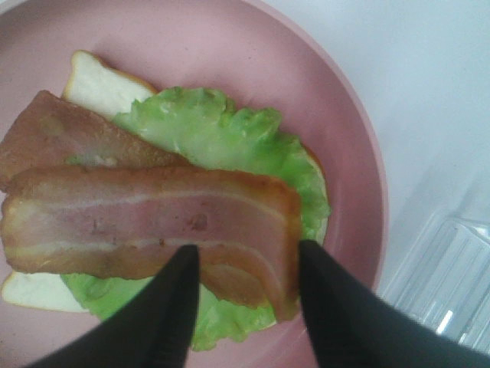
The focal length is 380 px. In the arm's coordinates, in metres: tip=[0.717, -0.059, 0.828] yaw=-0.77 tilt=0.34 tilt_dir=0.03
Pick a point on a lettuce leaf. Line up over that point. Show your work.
Lettuce leaf: pixel (196, 123)
Where the gripper would land: (224, 239)
Gap right in the picture: about -0.009 m
Gap up in the picture: about 0.045 m
Picture right, in the arm's axes = (cos(yaw), sin(yaw)) = (cos(-0.77), sin(-0.77)) = (0.718, -0.696)
Picture up, in the arm's axes = (-sin(yaw), cos(yaw)) = (0.696, 0.718)
Move = gap right * picture right + gap up * picture up = -0.009 * (0.718, -0.696) + 0.045 * (0.696, 0.718) = (0.025, 0.039) m
Target = tip + move = (0.717, -0.059) + (0.025, 0.039) = (0.742, -0.020) m
Length of the move = sqrt(0.025^2 + 0.039^2) = 0.046 m
Already lined up (within 0.02 m)? 0.046 >= 0.02, so no
